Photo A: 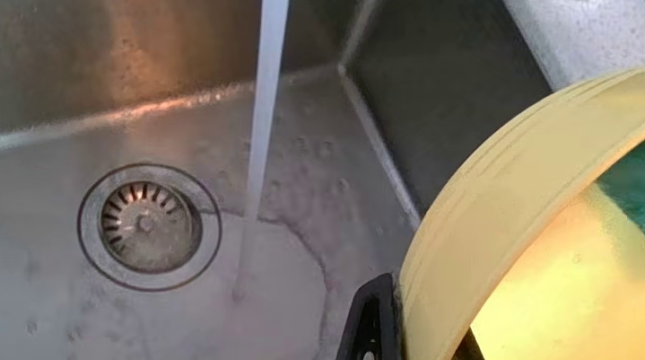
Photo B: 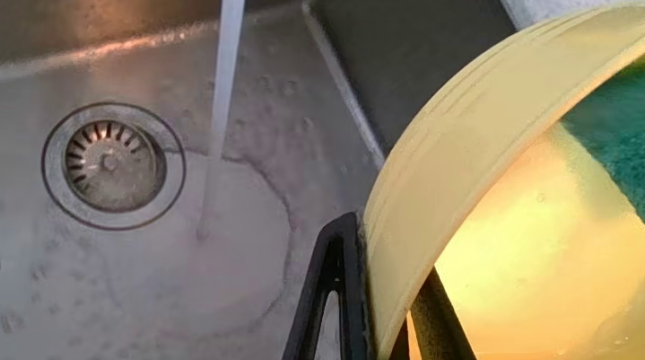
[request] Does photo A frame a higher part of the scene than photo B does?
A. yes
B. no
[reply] A
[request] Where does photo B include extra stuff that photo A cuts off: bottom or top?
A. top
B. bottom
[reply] B
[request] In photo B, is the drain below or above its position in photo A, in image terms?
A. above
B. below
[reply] A
